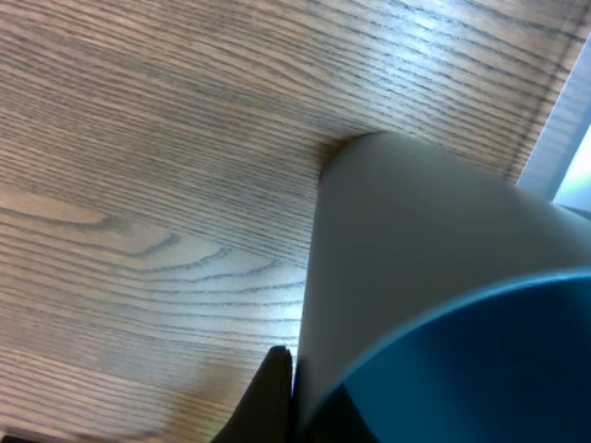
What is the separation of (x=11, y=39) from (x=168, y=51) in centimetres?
8.0

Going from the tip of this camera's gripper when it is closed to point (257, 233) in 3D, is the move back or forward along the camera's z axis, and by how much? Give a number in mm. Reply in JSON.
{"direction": "forward", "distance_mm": 138}

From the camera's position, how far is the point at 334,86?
202 millimetres

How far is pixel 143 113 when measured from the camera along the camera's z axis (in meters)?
0.212

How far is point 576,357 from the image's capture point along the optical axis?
0.114m

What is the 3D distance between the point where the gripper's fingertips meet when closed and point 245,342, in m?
0.177

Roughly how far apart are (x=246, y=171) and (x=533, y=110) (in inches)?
5.99

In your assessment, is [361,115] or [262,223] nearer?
[361,115]

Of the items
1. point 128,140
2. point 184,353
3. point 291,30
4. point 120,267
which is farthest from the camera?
point 184,353

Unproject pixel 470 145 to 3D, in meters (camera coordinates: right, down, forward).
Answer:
(0.092, -0.040, 0.209)

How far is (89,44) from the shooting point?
20.1cm

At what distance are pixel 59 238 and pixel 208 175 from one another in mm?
102

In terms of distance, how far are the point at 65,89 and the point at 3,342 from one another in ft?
0.601

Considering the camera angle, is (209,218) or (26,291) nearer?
(209,218)

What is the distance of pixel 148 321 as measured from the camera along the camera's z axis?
0.260m

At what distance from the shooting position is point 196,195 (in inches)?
8.93

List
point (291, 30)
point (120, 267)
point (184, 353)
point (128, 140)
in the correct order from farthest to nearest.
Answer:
point (184, 353), point (120, 267), point (128, 140), point (291, 30)

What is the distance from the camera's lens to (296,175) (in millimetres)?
220

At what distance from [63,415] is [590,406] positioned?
0.328 m

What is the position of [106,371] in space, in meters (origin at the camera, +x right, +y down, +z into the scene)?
(-0.131, 0.104, 0.277)

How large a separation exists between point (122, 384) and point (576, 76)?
0.331 meters

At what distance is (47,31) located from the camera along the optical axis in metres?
0.200

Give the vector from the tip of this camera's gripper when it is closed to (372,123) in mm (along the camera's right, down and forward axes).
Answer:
(40, -85, 112)

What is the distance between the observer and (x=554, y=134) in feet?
0.661

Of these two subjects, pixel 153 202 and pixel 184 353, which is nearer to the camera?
pixel 153 202

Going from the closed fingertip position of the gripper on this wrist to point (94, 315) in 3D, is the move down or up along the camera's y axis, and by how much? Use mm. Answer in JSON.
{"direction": "down", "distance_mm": 27}

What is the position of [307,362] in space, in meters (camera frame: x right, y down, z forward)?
(0.002, 0.028, 0.078)
